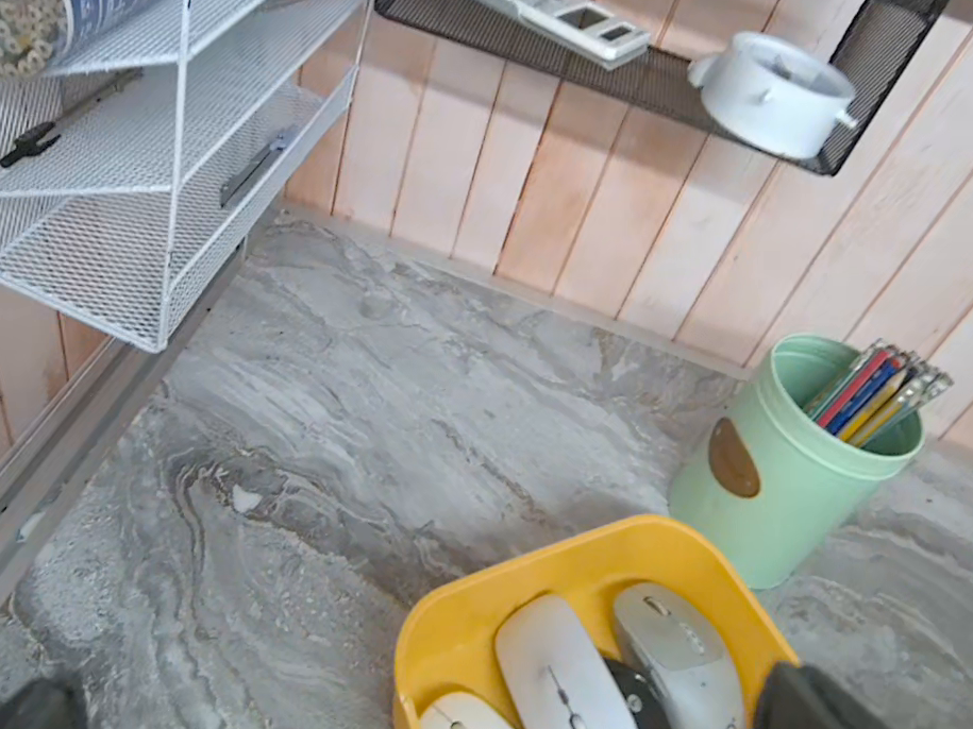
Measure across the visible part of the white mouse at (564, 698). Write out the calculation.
Real size ≈ 5.6 cm
Endpoints: (522, 721), (610, 674)
Size in the image = √((610 − 522)² + (721 − 674)²) = 100 px
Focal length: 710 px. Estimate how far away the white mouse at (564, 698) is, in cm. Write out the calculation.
Depth = focal length × real size ÷ size in the image = 710 × 5.6 ÷ 100 = 39.8 cm
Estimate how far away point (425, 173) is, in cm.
70.1
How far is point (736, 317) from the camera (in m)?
0.704
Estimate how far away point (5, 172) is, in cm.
38.6
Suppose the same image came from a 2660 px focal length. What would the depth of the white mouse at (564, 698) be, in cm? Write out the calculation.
Depth = focal length × real size ÷ size in the image = 2660 × 5.6 ÷ 100 = 149.0 cm
